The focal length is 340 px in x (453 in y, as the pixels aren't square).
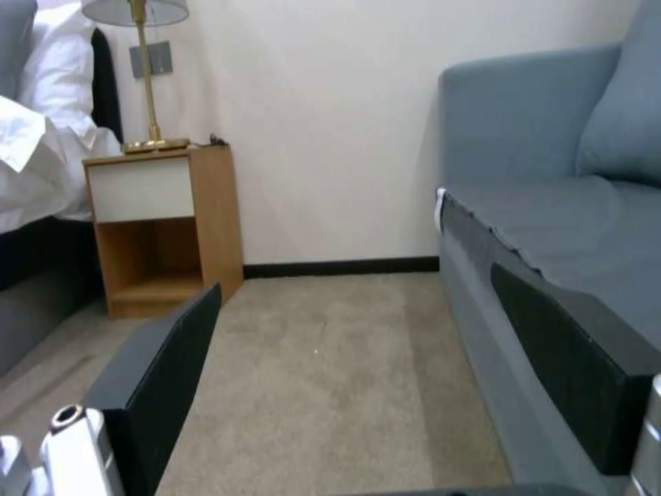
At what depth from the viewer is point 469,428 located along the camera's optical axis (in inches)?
25.61

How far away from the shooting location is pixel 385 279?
4.359 feet

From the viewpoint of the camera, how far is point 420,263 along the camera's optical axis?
53.40 inches

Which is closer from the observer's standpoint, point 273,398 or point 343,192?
point 273,398

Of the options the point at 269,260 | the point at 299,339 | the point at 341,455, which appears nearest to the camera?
the point at 341,455

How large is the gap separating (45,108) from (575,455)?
1563mm

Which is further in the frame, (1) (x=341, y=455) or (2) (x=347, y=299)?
(2) (x=347, y=299)

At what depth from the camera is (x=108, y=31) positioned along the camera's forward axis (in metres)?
1.347

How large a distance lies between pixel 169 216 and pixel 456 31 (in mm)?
1095

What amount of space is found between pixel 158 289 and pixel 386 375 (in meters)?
0.881

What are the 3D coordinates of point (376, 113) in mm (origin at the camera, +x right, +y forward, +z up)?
(174, 1277, 370)

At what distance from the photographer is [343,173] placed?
4.373 feet

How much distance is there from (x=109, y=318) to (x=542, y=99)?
61.46 inches

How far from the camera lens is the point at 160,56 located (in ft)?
4.427

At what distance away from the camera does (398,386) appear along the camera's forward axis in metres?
0.776

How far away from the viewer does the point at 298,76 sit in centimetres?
129.1

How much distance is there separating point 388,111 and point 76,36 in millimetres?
1189

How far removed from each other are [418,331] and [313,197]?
603 mm

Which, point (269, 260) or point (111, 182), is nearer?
point (111, 182)

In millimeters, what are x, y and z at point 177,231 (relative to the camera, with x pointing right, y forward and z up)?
(-643, 1428, 41)

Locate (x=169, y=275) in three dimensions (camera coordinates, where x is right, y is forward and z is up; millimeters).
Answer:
(-641, 1351, -93)

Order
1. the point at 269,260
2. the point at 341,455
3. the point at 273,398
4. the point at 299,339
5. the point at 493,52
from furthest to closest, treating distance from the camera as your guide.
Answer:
the point at 269,260
the point at 493,52
the point at 299,339
the point at 273,398
the point at 341,455

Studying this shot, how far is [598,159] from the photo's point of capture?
2.910ft
